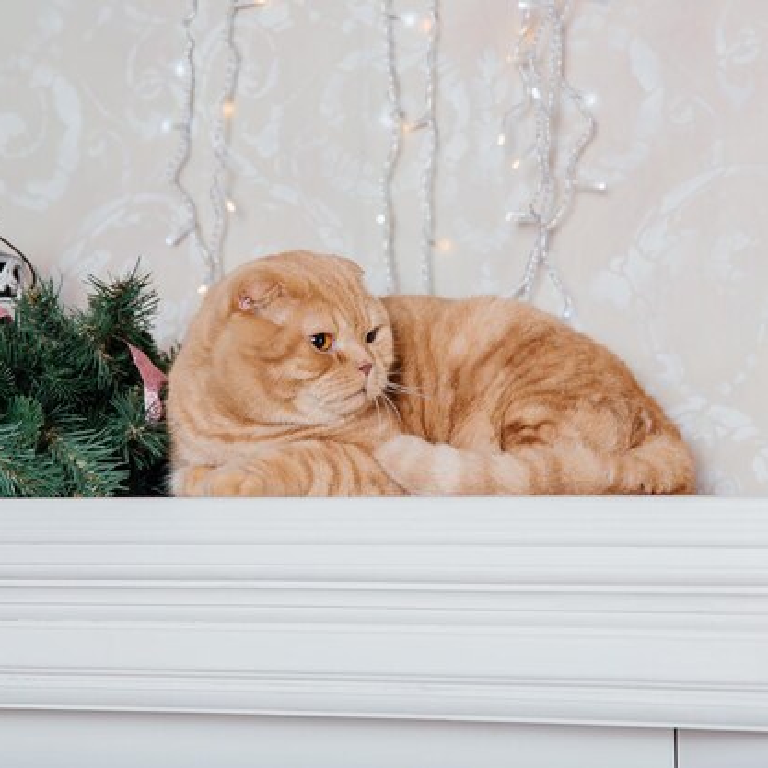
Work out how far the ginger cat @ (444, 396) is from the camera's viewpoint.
roughly 157.2 centimetres
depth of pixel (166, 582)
roughly 129.9 centimetres
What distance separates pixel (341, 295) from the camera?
roughly 150.8 centimetres
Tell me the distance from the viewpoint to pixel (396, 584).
roughly 126.5 centimetres
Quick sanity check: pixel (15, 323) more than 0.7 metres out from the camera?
yes
